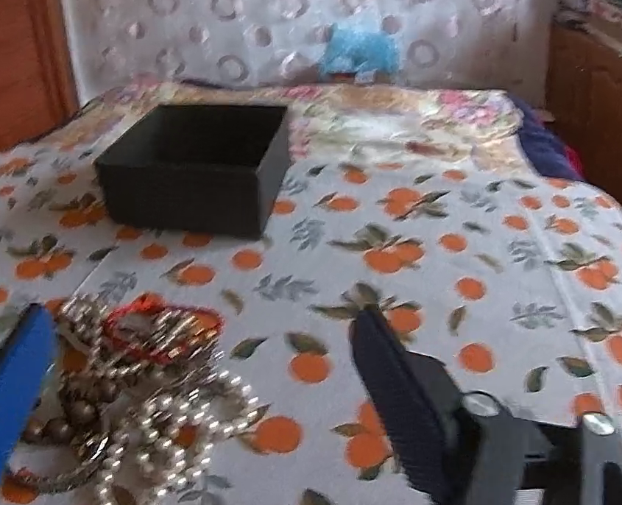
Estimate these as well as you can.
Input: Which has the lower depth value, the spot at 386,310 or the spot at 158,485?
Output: The spot at 158,485
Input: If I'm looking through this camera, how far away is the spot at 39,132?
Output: About 1186 mm
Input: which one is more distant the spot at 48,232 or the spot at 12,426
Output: The spot at 48,232
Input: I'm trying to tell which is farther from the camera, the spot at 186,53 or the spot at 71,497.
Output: The spot at 186,53
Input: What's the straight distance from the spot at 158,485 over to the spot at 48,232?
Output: About 246 mm
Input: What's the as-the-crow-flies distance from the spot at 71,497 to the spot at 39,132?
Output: About 1346 mm
